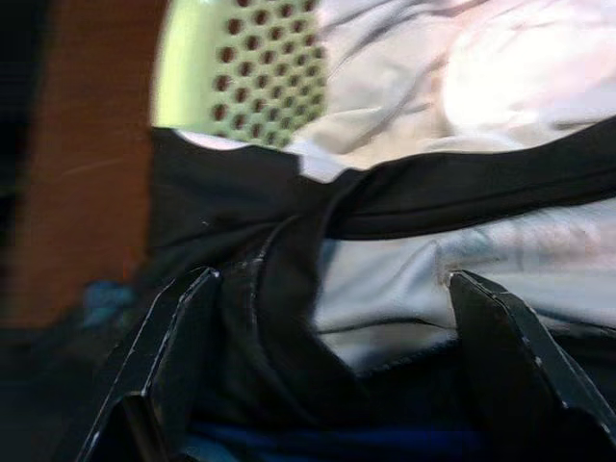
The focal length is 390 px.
Q1. Range to point (x=161, y=239)?
A1. 13.0 cm

Q2. Estimate, in the real 3D scene, the distance from point (x=155, y=366) to point (x=184, y=234).
A2. 6.3 cm

Q3. Check the photo: how much farther is point (x=164, y=276) than point (x=131, y=398)?
A3. 5.9 cm

Q4. Find the distance between point (x=164, y=276) and point (x=161, y=239).
A4. 1.4 cm

